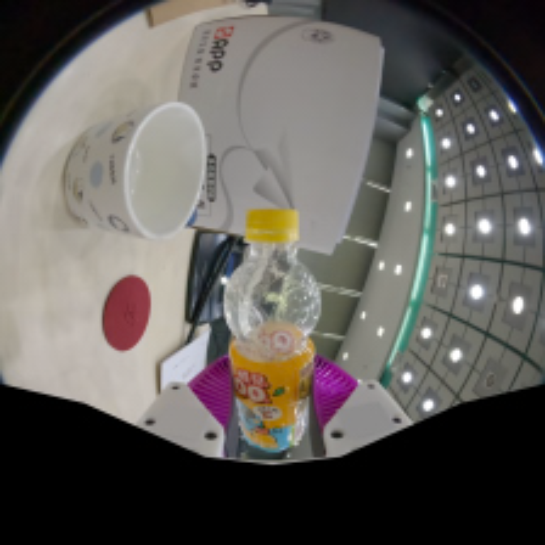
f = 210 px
Depth of the spot at column 383, row 354 from the viewer, in m? No need to be exact.
Answer: about 3.3 metres
Quick sanity check: the spot at column 232, row 222 more than 0.15 metres out from the camera?
Answer: yes
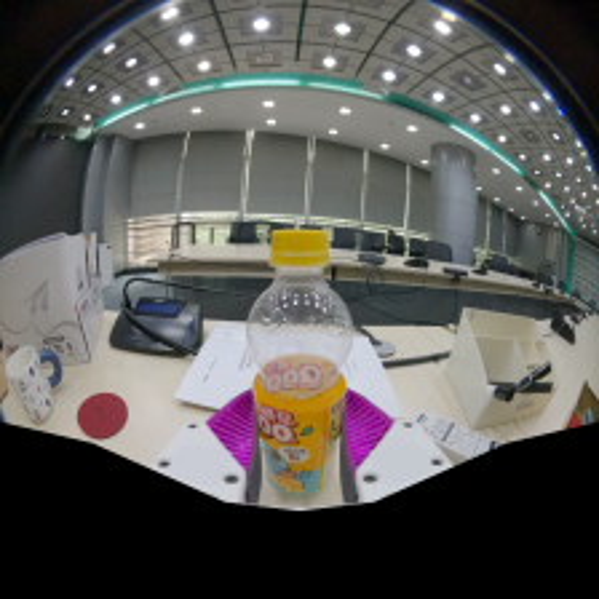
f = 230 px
Depth of the spot at column 143, row 199 from the viewer, in m? No need to be exact.
Answer: about 3.8 metres
Quick sanity check: the spot at column 394, row 236 more than 3 metres out from the camera?
Answer: yes
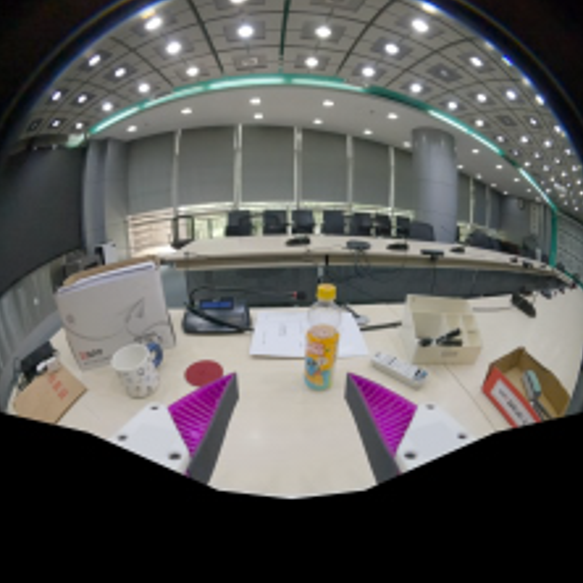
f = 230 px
Depth of the spot at column 240, row 340 from the viewer, in m? No need to be exact.
Answer: about 0.6 metres
Quick sanity check: the spot at column 468, row 195 more than 12 metres out from the camera?
Answer: no
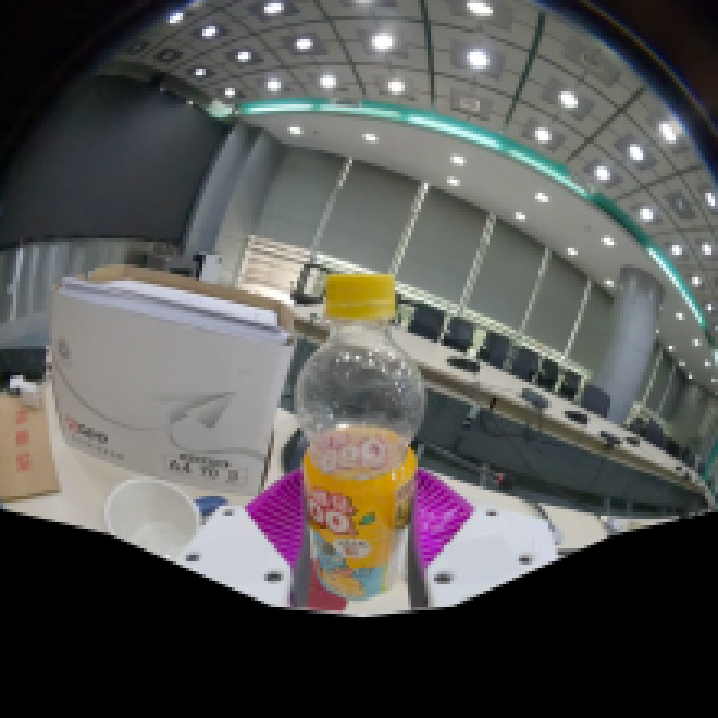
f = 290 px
Depth of the spot at column 442, row 158 from the viewer, in m? No need to be exact.
Answer: about 3.1 metres
Quick sanity check: the spot at column 220, row 438 more than 0.7 metres out from the camera?
Answer: no
